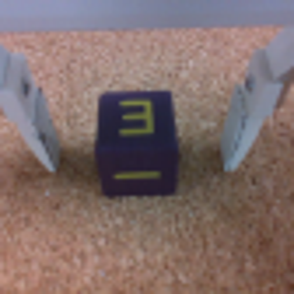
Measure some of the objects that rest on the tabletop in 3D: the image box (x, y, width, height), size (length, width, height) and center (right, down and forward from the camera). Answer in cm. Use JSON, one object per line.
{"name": "dark purple cube", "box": [94, 91, 84, 105], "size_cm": [3.7, 3.4, 3.5], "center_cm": [-0.4, -0.1, 17.3]}

